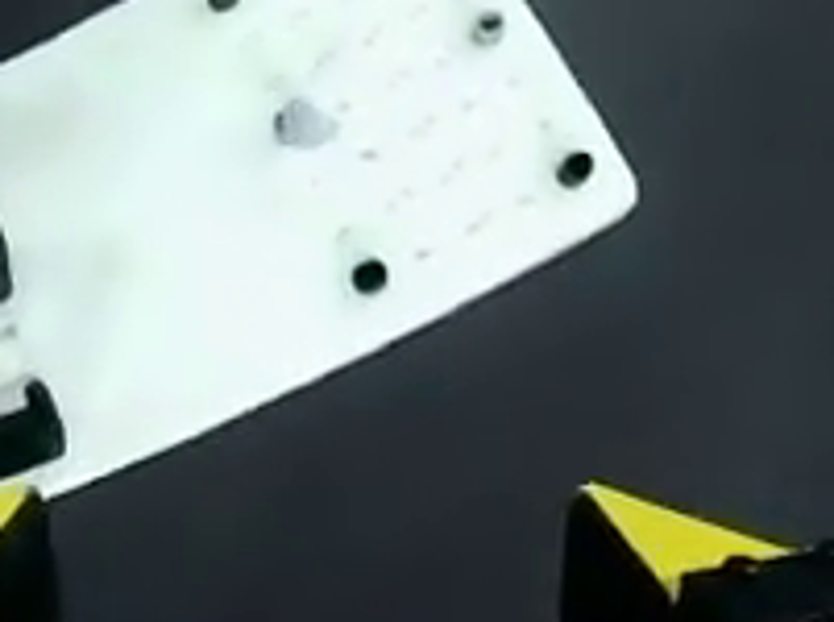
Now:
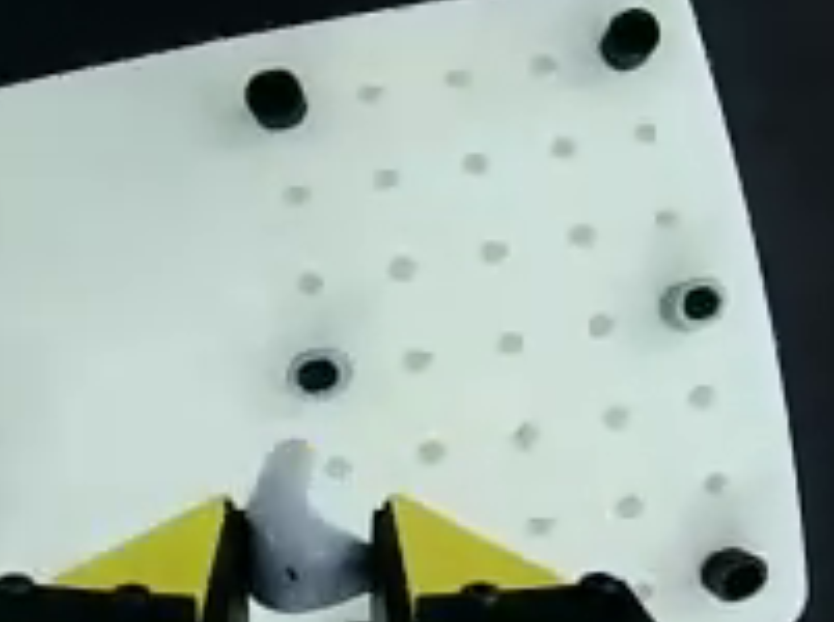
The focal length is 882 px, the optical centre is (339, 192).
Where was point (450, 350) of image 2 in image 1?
[362, 96]
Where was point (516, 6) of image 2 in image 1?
out of view
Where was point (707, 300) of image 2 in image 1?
[494, 22]
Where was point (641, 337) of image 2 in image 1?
[467, 59]
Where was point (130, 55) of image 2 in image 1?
[128, 1]
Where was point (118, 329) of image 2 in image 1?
[167, 145]
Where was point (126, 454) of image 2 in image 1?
[192, 214]
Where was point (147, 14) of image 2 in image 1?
out of view
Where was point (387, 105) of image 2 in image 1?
out of view
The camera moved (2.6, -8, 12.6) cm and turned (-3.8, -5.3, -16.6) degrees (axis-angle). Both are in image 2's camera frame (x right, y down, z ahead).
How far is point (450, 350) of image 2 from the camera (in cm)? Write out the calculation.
Match in image 1: (362, 96)
Lens distortion: small
Without the rotation = (362, 96) rotated by (3.8, 5.3, 16.6) degrees = (479, 59)
Shift in y = 59 − 350 = -291 px
Pixels from centre = 59 − 192 = -133 px
Depth = (focal length × move down − pixels from centre × move ahead) ÷ shift = (882 × (-8) − (-133) × 12.6) ÷ (-291) = (-7056 − (-1675.8)) ÷ (-291) = -5380.2 ÷ (-291) = 18.5 cm
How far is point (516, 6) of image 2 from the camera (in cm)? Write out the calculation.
Match in image 1: out of view, so can't triangulate
Depth by eye ≈ 19.5 cm
